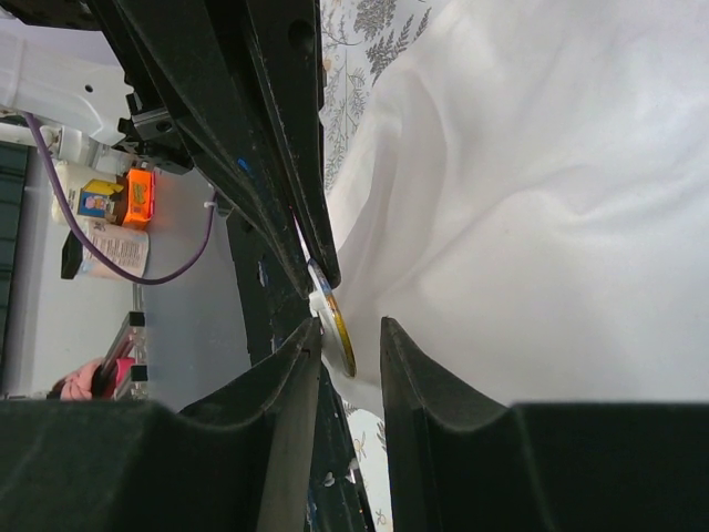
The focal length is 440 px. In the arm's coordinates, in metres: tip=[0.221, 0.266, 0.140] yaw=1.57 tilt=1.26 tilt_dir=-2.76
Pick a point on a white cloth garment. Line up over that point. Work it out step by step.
White cloth garment: at (517, 200)
Spot straight below the gripper: (350, 326)
Gap right in the image ≈ 0.003 m
Gap up in the image ≈ 0.075 m
Image right, in the arm's axes = (cos(yaw), sin(yaw)) = (cos(1.57), sin(1.57)) = (0.001, 1.000)
Image up, in the arm's axes = (-sin(yaw), cos(yaw)) = (-1.000, 0.001)
Move = gap right * image right + gap up * image up = 0.003 * (0.001, 1.000) + 0.075 * (-1.000, 0.001) = (-0.075, 0.003) m
New position = tip + move = (0.221, 0.266) + (-0.075, 0.003) = (0.146, 0.269) m
Distance to move = sqrt((-0.075)^2 + 0.003^2) = 0.075 m
Lined up already (within 0.02 m)? 0.075 >= 0.02, so no
